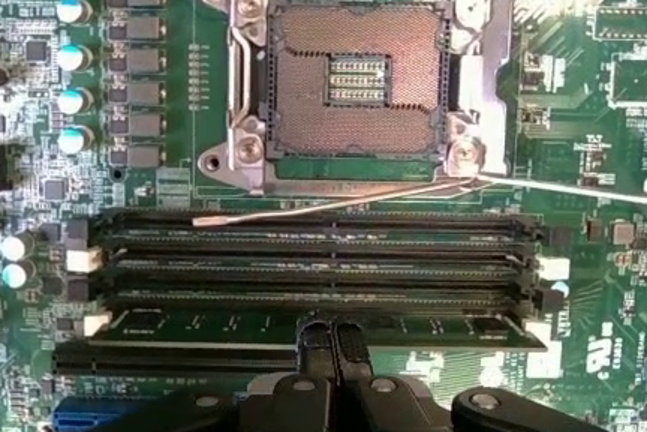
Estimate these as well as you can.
Operator: With x increasing to the right across the image, is the x-coordinate of the ram greater than that of the empty processor socket?
Robot: no
Operator: To swap the ram and the empty processor socket, which way should someone at the camera slide the ram, left or right?
Robot: right
